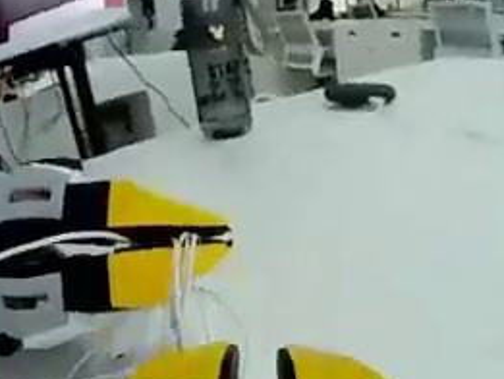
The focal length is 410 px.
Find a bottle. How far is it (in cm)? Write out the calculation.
Location: (215, 28)
Edge pixels: (186, 46), (244, 39)
Apparent size = √((244 - 186)² + (46 - 39)²) = 58 px
True size ≈ 7.2 cm
Depth = focal length · true size / apparent size = 410 · 7.2 / 58 = 50.9 cm
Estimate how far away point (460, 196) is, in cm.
29.4
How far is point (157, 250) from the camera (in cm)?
14.6
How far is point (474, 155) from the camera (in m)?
0.371
